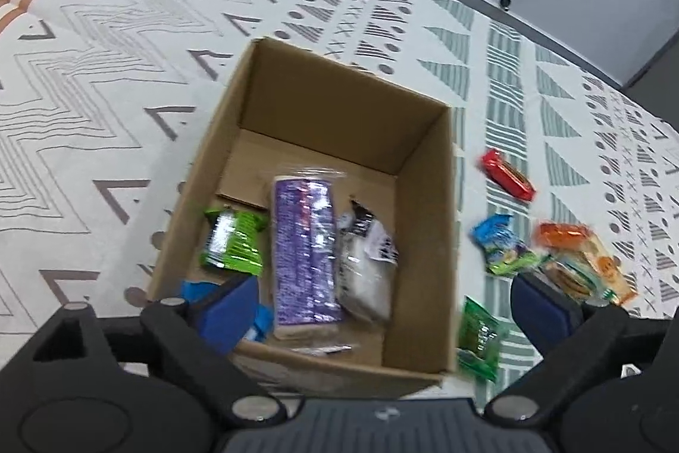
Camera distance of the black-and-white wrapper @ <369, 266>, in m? 0.273 meters
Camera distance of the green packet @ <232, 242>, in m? 0.265 meters
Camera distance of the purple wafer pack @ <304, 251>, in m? 0.278 meters
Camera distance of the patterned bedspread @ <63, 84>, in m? 0.306 meters
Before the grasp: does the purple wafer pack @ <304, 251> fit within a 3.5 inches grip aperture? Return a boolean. true
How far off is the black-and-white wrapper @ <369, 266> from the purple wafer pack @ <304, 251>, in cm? 4.3 centimeters
